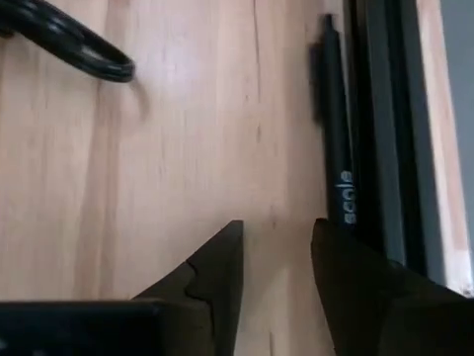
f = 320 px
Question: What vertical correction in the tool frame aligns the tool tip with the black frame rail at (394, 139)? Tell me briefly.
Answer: 1.3 inches up relative to the gripper axis.

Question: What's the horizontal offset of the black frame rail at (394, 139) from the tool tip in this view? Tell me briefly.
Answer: 1.3 inches right, roughly.

